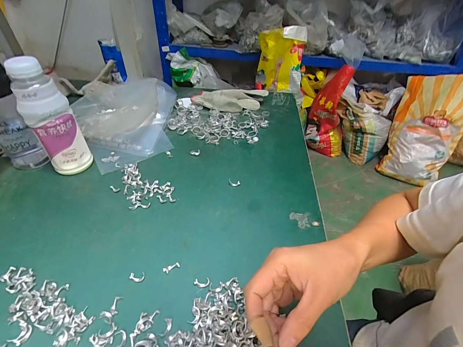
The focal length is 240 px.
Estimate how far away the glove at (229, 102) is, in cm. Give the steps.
Opposite edges: (193, 96), (267, 96)
Physical size ≈ 19.3 cm
Size in pixels = 267 - 193 = 74 px
Distance from the camera = focal length · physical size / size in pixels = 240 · 19.3 / 74 = 62.6 cm
